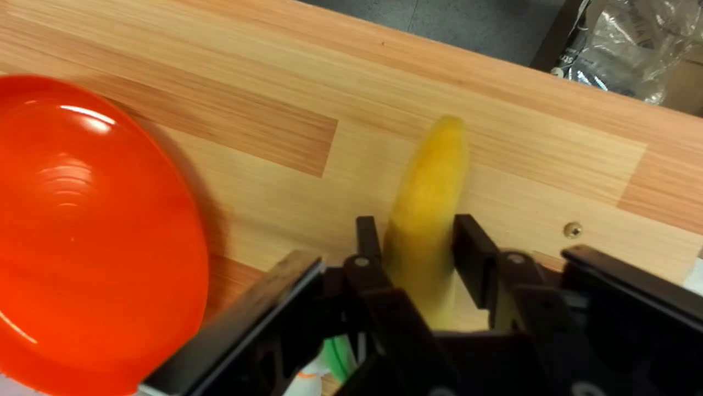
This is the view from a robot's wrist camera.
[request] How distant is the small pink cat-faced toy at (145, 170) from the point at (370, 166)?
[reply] I'd need a view that shows the small pink cat-faced toy, and this one doesn't.
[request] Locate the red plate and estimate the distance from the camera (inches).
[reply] (99, 248), 10.0 inches
